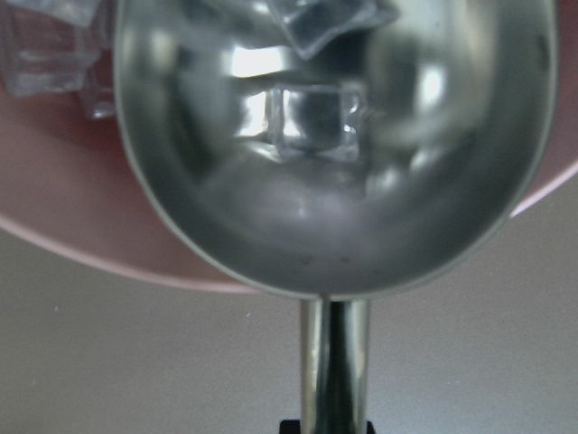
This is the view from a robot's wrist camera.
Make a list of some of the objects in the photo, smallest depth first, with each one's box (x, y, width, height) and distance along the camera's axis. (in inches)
- clear plastic ice cube: [267, 0, 129, 60]; 4.0 in
- clear plastic ice cube: [268, 84, 94, 78]; 4.1 in
- pink bowl: [0, 0, 578, 293]; 4.3 in
- clear plastic ice cube: [0, 0, 100, 96]; 4.7 in
- clear plastic ice cube: [79, 51, 37, 68]; 5.2 in

